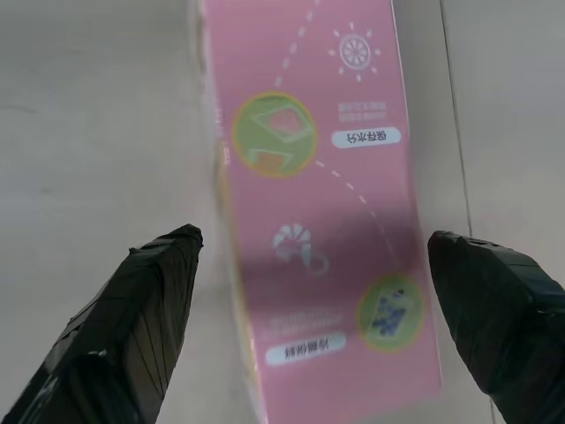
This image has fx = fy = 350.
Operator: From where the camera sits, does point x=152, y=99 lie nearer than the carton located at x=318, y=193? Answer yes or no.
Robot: No.
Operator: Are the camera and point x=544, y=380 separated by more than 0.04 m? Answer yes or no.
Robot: Yes.
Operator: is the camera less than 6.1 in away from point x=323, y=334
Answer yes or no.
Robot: Yes.
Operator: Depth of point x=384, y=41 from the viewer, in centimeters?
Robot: The camera is 9.5 cm from point x=384, y=41.
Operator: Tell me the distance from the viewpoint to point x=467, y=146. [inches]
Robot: It's 6.0 in away.
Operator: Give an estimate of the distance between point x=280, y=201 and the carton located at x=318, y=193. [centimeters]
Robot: Just about 1.0 cm.
